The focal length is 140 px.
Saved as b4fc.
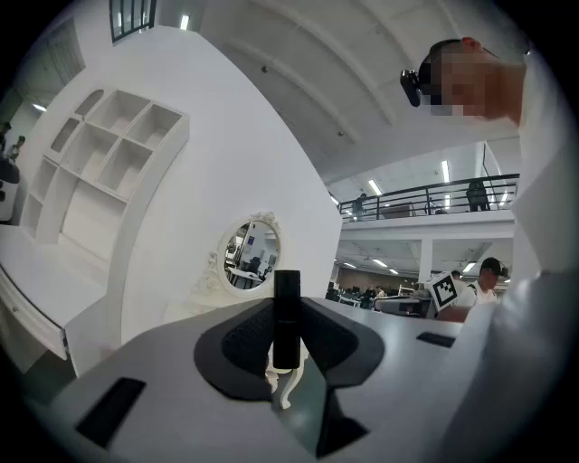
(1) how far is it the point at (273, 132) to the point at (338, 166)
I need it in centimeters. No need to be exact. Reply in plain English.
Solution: It comes to 486 cm.
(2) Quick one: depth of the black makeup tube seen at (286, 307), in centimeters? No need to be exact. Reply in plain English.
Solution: Roughly 10 cm.
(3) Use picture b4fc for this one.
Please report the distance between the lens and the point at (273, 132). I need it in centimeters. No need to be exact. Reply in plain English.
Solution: Close to 123 cm.
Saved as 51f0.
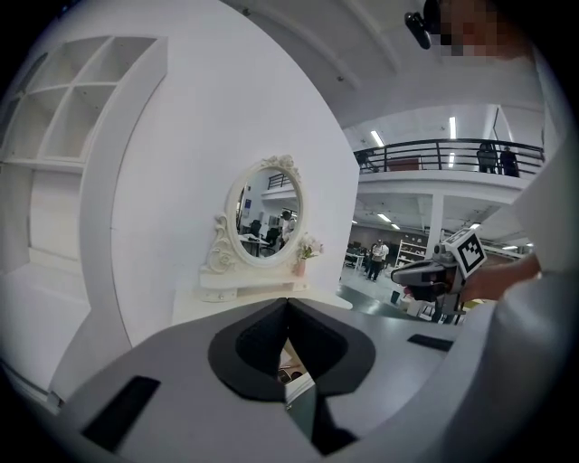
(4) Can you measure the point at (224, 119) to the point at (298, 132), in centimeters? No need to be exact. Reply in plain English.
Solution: About 51 cm.
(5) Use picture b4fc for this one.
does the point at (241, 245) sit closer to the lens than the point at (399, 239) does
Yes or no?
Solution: yes
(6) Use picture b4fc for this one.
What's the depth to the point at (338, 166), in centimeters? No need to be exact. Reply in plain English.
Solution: I'd say 517 cm.
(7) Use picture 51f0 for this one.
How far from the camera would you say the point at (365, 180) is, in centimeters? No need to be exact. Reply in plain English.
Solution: I'd say 317 cm.
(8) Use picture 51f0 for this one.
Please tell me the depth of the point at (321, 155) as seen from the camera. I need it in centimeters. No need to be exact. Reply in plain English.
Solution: Roughly 102 cm from the viewpoint.
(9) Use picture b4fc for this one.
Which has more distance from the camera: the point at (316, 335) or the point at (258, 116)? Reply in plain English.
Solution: The point at (258, 116).
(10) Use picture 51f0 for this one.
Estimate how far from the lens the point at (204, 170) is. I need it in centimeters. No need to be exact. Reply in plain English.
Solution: Close to 58 cm.
